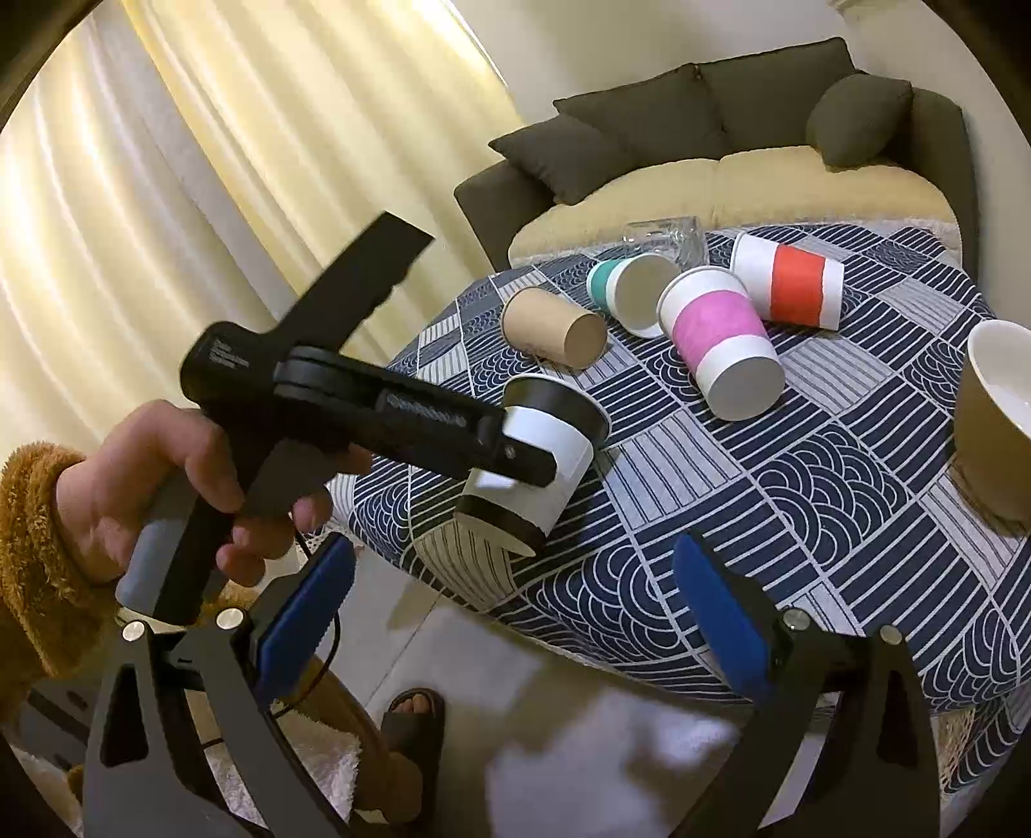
Compared with the pink cup seen at column 707, row 315, which side edge of the frame is the brown cup seen at column 542, row 324 farther from, left or right?
A: left
B: right
=> B
Which side of the image centre is crowded by the pink cup seen at column 707, row 315, right or left?
A: right
B: left
=> A
